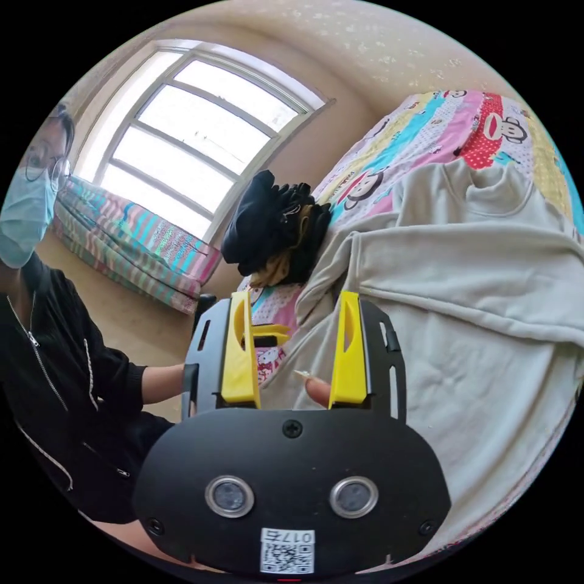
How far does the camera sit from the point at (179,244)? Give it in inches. Maybe 41.9 inches.
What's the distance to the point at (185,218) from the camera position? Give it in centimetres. 124.4 centimetres or so.
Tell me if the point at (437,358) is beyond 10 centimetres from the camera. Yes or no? yes
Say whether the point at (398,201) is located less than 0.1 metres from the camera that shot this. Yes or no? no
